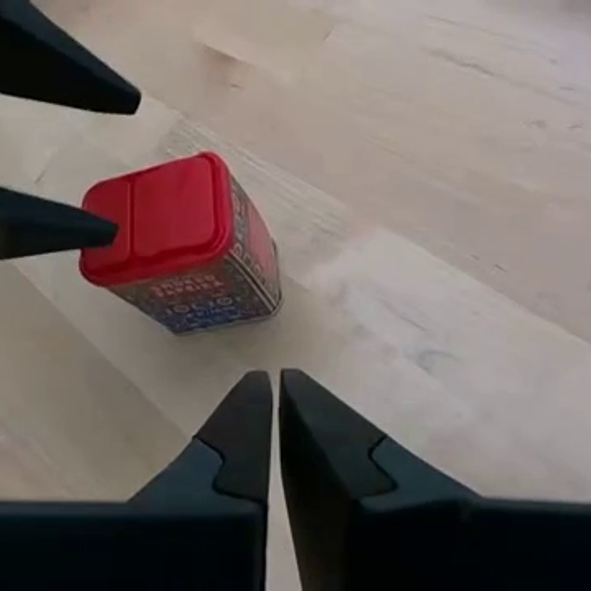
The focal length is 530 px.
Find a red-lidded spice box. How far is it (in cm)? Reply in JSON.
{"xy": [187, 263], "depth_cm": 19.9}
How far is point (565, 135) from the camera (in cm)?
24.0
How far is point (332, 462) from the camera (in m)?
0.067
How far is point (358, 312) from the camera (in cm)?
24.9
